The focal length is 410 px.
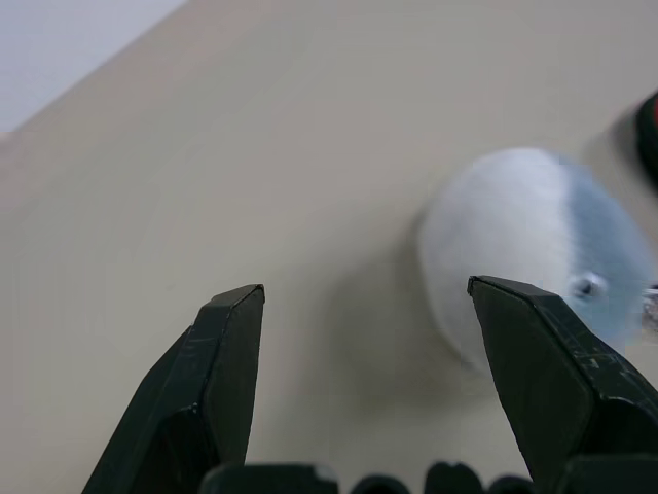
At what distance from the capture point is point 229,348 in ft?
0.237

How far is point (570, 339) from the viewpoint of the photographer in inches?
2.72

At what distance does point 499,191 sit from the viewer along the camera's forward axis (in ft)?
0.436

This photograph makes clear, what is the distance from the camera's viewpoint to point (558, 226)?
12.1 cm

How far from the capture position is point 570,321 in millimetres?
73

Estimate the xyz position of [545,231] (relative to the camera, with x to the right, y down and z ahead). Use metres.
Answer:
(0.064, -0.006, 0.121)

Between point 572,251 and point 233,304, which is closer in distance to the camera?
point 233,304

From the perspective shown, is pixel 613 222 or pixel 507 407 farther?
pixel 613 222

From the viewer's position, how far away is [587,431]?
0.062 m

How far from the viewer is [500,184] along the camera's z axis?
134mm

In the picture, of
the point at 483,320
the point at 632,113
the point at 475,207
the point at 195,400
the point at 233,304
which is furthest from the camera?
the point at 632,113

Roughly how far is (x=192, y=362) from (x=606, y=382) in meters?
0.065

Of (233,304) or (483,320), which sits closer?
(233,304)

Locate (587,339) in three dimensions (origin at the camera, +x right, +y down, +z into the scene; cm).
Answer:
(4.4, 1.5, 6.9)

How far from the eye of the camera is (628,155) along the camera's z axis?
174mm

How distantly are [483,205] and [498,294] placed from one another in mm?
46

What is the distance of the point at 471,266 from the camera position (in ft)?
0.420

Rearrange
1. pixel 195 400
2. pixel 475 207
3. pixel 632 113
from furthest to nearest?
pixel 632 113
pixel 475 207
pixel 195 400

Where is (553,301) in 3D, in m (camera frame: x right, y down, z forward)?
(0.044, 0.010, 0.079)

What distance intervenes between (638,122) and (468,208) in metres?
0.109

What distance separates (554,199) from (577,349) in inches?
2.89
